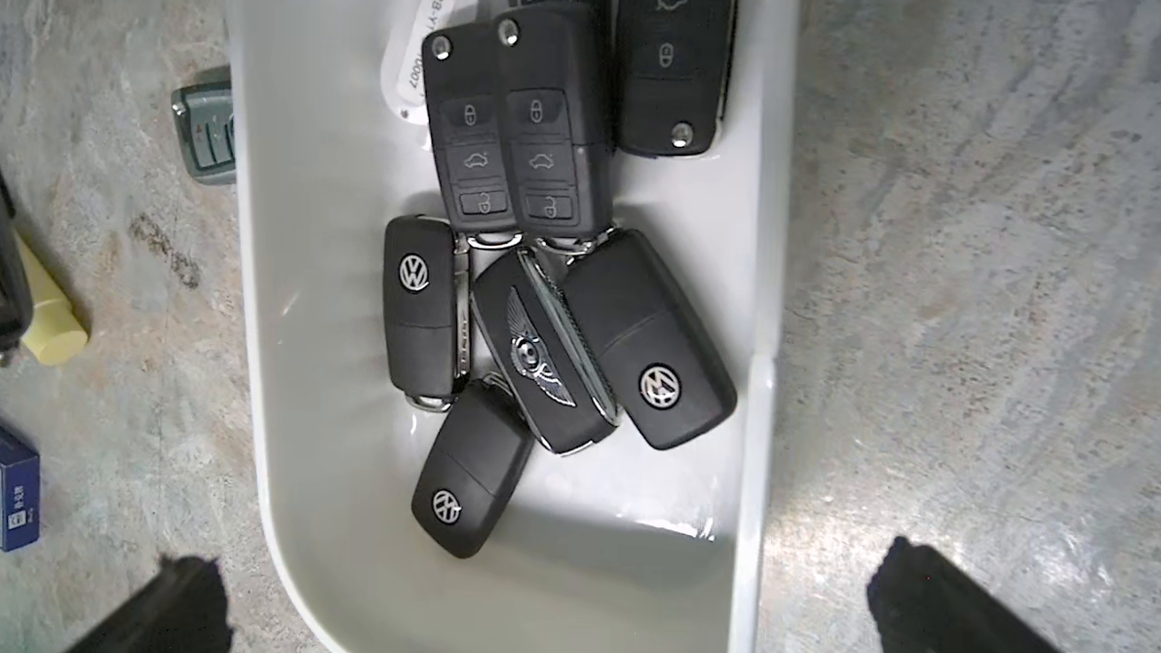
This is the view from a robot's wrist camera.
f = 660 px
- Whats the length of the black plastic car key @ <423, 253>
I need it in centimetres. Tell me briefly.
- I'd say 6.9 cm.
